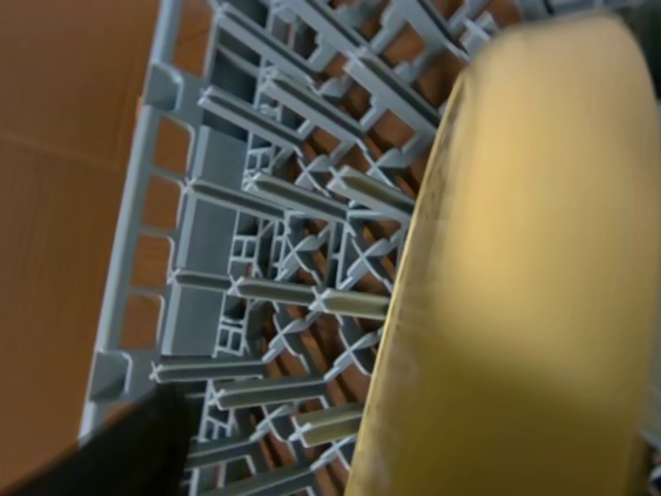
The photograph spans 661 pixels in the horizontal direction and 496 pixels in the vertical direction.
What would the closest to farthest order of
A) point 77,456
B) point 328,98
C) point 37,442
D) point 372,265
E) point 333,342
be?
point 77,456
point 372,265
point 333,342
point 328,98
point 37,442

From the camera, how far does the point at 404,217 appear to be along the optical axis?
0.234 m

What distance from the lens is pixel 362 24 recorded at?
0.973 feet

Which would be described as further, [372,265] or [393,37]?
[393,37]

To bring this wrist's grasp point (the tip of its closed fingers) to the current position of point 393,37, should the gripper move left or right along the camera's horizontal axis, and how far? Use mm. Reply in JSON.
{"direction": "right", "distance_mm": 43}

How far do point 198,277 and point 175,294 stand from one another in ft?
0.161

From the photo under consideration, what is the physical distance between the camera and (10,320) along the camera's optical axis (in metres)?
0.398

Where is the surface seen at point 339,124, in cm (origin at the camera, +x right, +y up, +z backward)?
(0.5, 7.3, -26.7)

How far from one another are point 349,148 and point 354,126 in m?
0.016

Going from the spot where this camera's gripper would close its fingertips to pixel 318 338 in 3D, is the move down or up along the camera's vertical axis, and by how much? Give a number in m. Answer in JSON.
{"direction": "down", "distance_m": 0.024}

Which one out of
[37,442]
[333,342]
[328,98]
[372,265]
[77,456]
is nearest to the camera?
[77,456]

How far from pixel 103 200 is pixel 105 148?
2.15 inches

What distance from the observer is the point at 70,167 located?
0.432 m

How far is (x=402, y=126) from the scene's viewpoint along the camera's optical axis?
0.268 m

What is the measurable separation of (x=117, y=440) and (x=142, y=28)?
1.724ft

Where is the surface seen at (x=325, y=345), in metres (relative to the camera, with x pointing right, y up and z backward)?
(-0.003, -0.062, -0.286)

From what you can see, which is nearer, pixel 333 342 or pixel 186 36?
pixel 333 342

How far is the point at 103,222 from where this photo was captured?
0.460 metres

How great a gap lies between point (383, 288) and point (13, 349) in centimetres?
36.1

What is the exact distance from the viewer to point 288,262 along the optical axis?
0.978ft

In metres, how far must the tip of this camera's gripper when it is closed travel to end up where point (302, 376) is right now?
0.186

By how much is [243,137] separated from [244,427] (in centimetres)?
21.0

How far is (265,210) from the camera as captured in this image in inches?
11.62

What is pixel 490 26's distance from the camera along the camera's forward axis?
24.2 cm

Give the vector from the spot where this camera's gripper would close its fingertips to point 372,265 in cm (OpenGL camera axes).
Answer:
(2.7, 2.4, -16.1)

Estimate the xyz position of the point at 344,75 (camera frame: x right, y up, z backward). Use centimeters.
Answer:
(1.0, 11.5, -29.6)

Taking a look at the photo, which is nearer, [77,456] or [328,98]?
[77,456]
